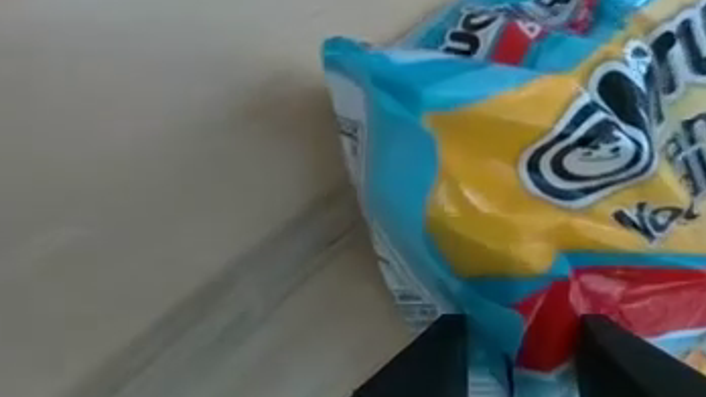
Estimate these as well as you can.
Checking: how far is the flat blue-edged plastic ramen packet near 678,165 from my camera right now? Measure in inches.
3.9 inches
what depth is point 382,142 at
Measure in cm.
8.9 centimetres
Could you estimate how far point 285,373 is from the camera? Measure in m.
0.105 metres
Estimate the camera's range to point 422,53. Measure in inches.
3.5 inches
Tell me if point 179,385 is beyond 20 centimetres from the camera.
No
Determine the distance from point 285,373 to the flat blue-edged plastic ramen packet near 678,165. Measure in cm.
7.1 centimetres
